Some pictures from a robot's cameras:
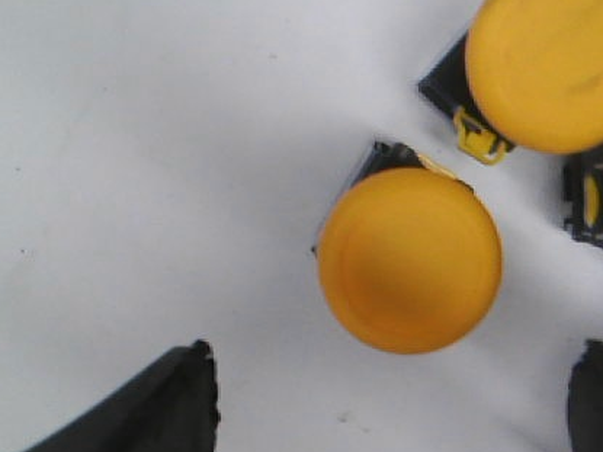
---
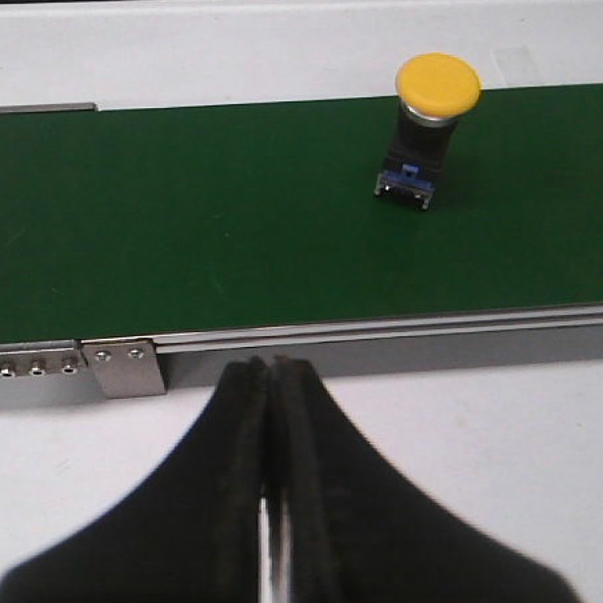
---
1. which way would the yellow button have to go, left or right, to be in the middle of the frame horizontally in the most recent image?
left
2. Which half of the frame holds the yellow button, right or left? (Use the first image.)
right
